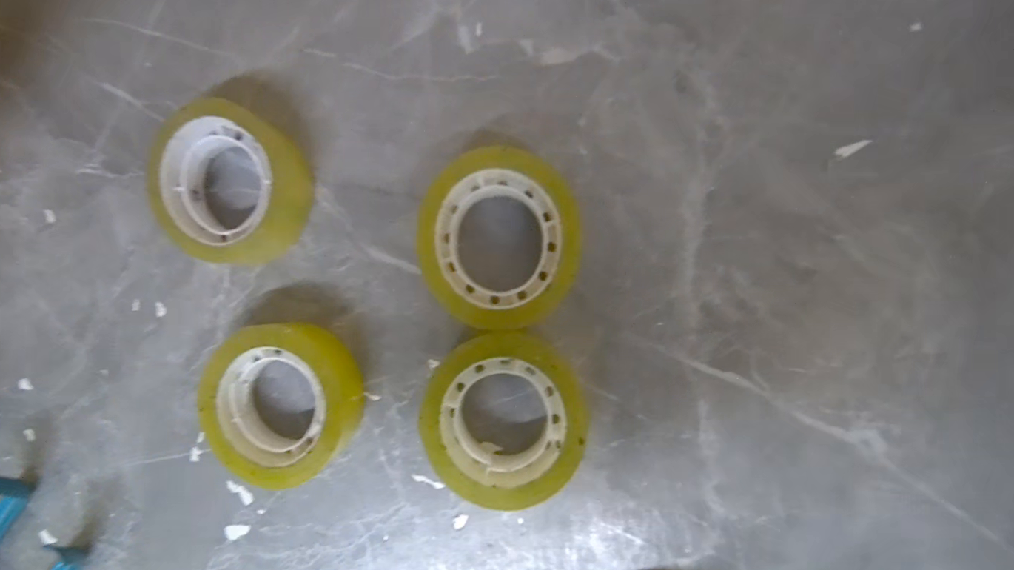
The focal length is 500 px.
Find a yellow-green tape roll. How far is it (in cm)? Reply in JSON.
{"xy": [277, 461], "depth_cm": 15.8}
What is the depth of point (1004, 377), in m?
0.137
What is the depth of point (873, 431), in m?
0.144
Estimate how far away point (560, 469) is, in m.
0.141
